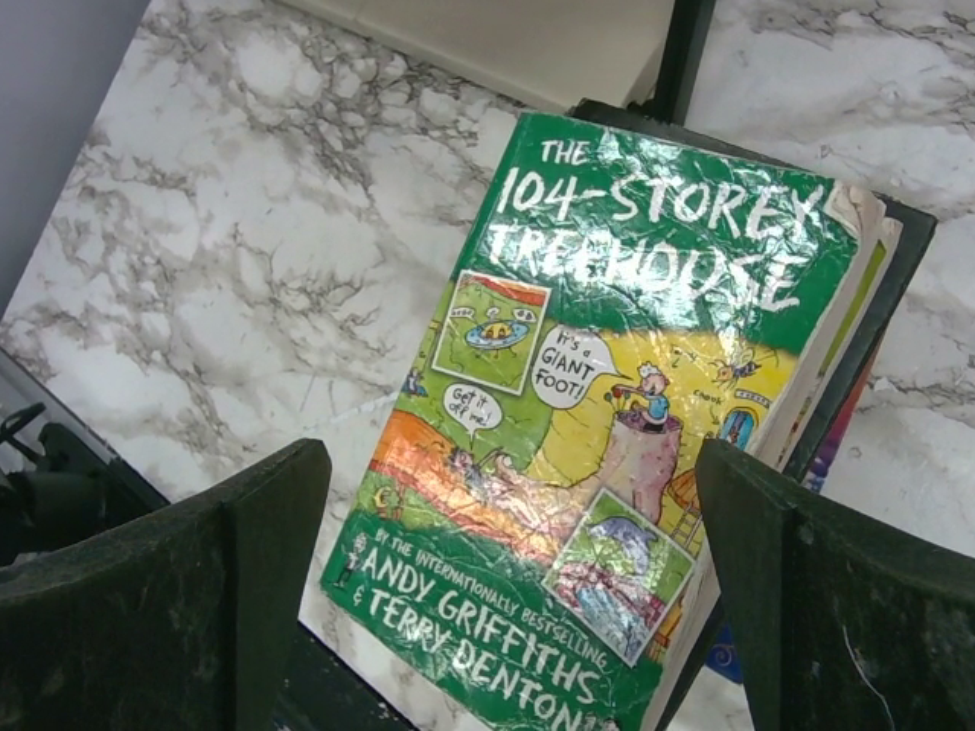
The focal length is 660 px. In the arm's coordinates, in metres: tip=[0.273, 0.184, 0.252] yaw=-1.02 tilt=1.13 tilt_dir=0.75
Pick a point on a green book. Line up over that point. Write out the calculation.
Green book: pixel (655, 290)
Where the gripper would land: (597, 467)
Error right in the picture ≈ 0.023 m
Error up in the picture ≈ 0.054 m
Picture right, in the arm's axes = (cos(yaw), sin(yaw)) = (cos(-1.02), sin(-1.02)) = (0.523, -0.852)
Picture up, in the arm's axes = (-sin(yaw), cos(yaw)) = (0.852, 0.523)
Move = error right * picture right + error up * picture up = 0.023 * (0.523, -0.852) + 0.054 * (0.852, 0.523) = (0.058, 0.009) m
Goal = tip + move = (0.273, 0.184) + (0.058, 0.009) = (0.331, 0.193) m
Distance to move = sqrt(0.058^2 + 0.009^2) = 0.059 m
Already lined up (within 0.02 m)? 0.059 >= 0.02, so no
